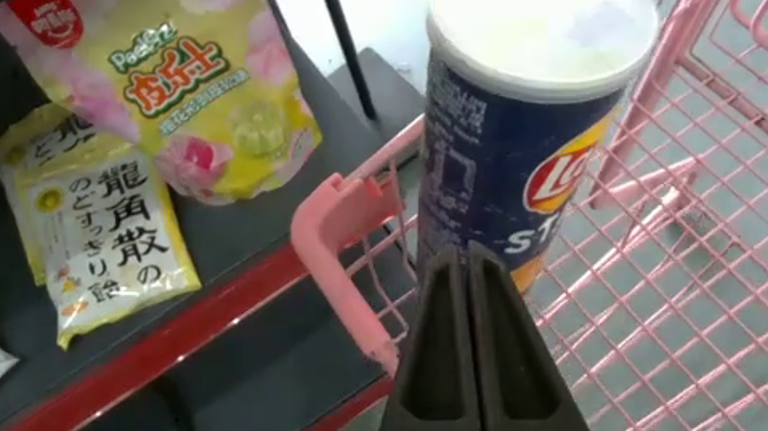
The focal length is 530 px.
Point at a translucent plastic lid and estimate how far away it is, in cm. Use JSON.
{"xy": [550, 47], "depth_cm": 14.9}
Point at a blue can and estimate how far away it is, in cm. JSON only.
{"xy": [521, 106], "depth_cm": 15.3}
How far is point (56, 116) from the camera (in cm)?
53.9
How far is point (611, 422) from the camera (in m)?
0.885
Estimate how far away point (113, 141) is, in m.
0.517
